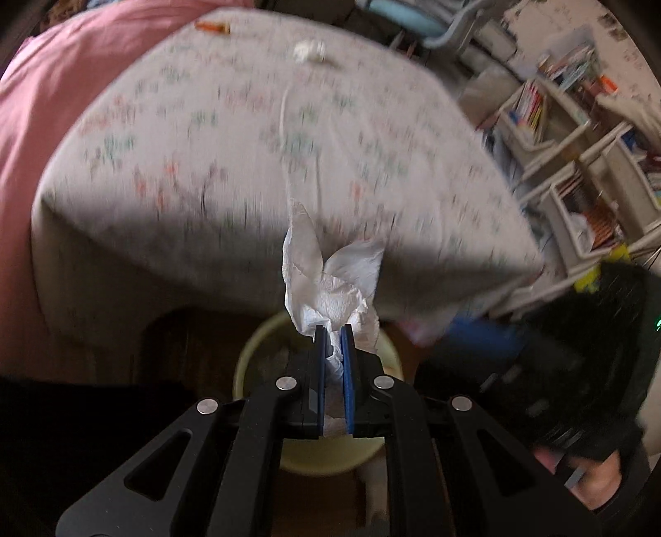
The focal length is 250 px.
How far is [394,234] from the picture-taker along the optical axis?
16.9cm

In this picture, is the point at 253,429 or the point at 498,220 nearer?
the point at 253,429

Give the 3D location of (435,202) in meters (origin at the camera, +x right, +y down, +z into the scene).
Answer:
(0.090, -0.056, 0.197)

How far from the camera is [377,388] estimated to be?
70 mm

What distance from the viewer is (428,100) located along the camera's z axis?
0.327m

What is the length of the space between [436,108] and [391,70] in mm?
111

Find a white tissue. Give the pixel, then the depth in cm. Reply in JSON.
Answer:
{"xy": [326, 285], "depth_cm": 12.0}

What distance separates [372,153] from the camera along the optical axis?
193 mm

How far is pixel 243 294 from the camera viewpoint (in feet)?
0.875

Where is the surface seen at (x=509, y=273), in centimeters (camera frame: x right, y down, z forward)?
(20.7, 0.5, 24.0)

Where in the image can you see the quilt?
[37, 103]

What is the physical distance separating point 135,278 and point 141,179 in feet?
0.472

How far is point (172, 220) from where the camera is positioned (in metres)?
0.130

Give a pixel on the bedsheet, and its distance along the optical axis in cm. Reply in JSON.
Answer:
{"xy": [231, 136], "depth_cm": 14.6}

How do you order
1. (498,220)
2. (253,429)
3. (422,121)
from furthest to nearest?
(422,121)
(498,220)
(253,429)

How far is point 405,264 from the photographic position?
199mm

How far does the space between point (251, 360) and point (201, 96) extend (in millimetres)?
267

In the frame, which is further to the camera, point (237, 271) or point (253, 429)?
point (237, 271)

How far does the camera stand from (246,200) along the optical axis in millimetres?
134

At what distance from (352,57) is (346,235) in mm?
349
